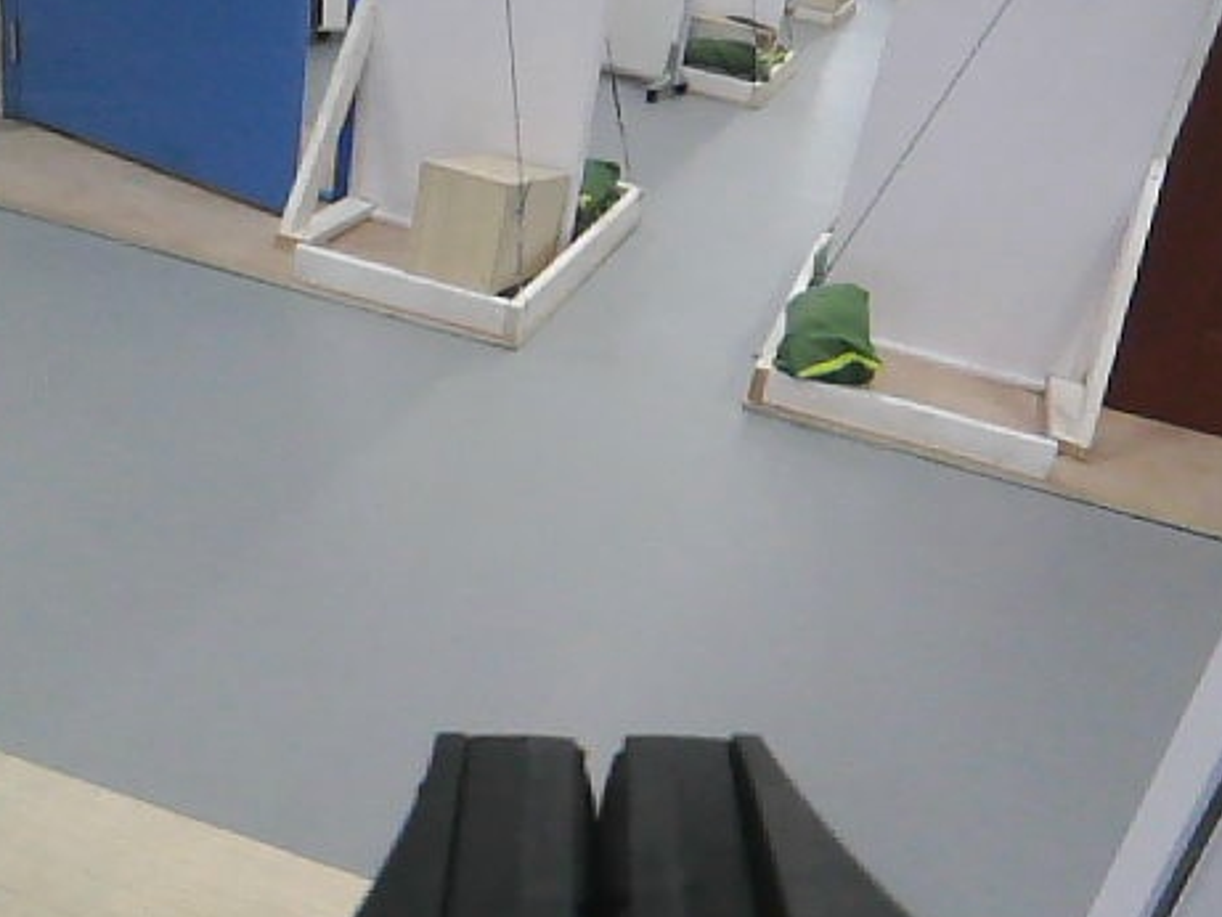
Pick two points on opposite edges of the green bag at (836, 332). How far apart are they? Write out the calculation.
True size: about 16.9 cm
Edges: (785, 325), (866, 337)
Size in the image = sqrt((866 - 785)^2 + (337 - 325)^2) = 82 px
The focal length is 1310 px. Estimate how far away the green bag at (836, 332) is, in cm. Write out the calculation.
Distance = focal length * true size / size in the image = 1310 * 16.9 / 82 = 270.0 cm
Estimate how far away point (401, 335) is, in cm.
273.8
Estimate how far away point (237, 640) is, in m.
1.75
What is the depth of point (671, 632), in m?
1.93
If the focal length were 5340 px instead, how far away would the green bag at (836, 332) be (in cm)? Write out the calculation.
Distance = focal length * true size / size in the image = 5340 * 16.9 / 82 = 1100.6 cm
